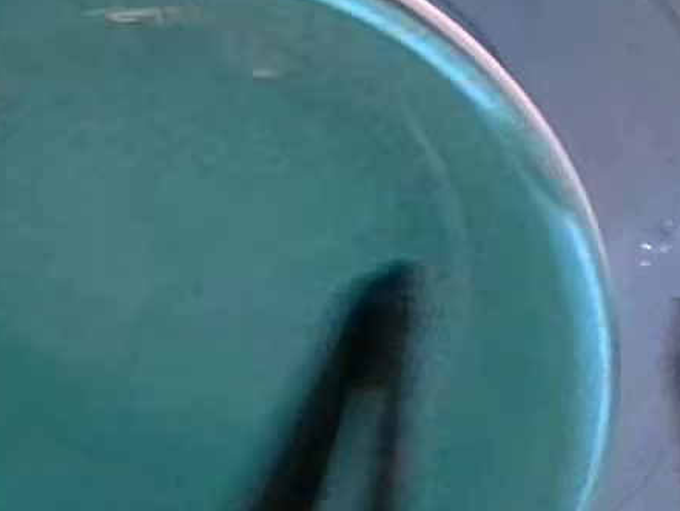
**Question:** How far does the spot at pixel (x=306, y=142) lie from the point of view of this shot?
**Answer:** 15.4 cm.

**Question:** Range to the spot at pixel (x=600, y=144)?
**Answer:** 18.2 cm.

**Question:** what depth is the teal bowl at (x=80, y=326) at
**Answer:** 16.7 cm.

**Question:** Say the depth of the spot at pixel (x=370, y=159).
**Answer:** 15.3 cm.

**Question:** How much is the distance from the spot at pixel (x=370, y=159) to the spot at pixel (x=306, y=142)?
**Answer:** 1.0 cm.

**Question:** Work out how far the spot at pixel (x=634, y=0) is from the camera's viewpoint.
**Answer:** 17.2 cm.

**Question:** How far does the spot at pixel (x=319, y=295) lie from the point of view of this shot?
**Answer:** 16.3 cm.

